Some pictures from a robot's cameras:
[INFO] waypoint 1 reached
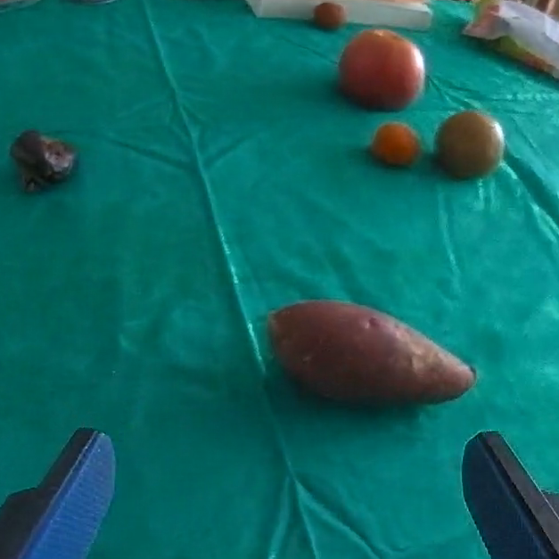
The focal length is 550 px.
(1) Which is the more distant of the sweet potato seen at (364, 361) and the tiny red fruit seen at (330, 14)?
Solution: the tiny red fruit
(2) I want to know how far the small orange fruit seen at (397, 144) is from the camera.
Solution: 34.6cm
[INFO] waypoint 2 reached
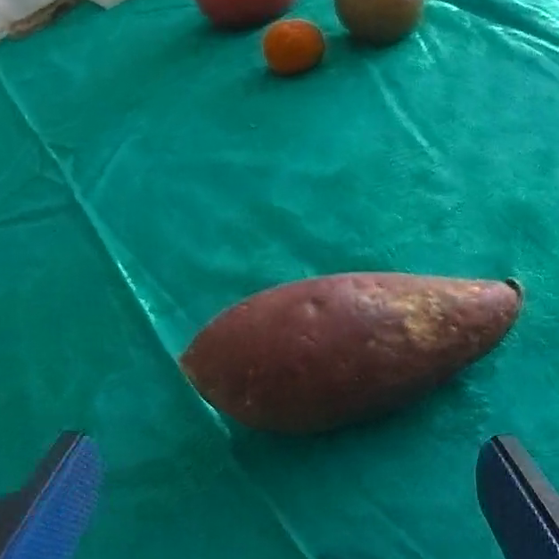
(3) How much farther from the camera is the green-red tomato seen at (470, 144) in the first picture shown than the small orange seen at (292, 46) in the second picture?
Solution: 9.3cm
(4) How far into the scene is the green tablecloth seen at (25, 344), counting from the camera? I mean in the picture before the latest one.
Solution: 22.2cm
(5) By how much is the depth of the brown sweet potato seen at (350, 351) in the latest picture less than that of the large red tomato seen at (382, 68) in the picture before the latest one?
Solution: 24.8cm
